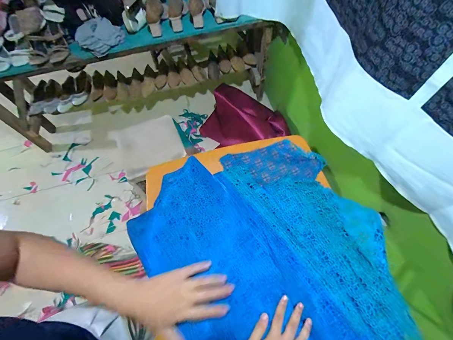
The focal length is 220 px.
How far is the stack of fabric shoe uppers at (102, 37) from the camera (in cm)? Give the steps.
Edge pixels: (85, 49), (116, 25)
Real size ~ 18.2 cm
Apparent size = sqrt((116 - 85)**2 + (49 - 25)**2) = 39 px
Depth = focal length * real size / apparent size = 220 * 18.2 / 39 = 102.7 cm
